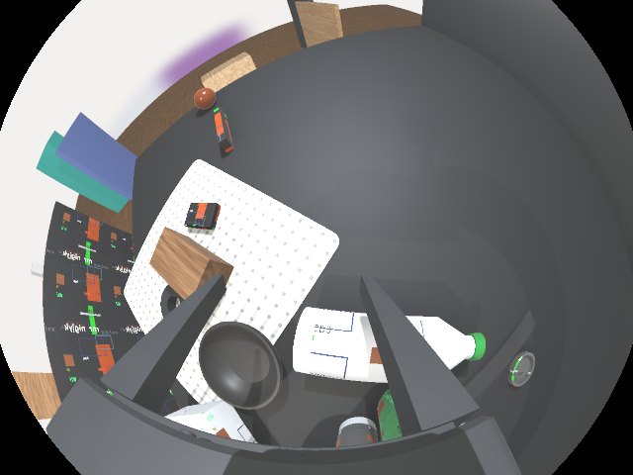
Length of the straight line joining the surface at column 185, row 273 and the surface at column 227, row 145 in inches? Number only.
9.0
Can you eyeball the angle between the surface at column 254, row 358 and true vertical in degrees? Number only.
90
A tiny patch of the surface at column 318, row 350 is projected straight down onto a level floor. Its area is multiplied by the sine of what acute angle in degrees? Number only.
89
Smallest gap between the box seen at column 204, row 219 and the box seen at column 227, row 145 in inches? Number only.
4.2
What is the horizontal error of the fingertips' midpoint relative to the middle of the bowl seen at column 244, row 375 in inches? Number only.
5.0
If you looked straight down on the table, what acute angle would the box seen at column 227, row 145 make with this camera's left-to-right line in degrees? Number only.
66
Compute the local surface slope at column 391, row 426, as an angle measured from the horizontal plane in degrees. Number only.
90
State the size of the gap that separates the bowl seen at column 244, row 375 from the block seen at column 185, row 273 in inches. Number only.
1.2
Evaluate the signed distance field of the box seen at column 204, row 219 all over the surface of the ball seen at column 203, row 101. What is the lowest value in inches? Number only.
10.8
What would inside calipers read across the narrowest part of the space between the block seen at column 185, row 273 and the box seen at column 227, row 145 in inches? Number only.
6.4
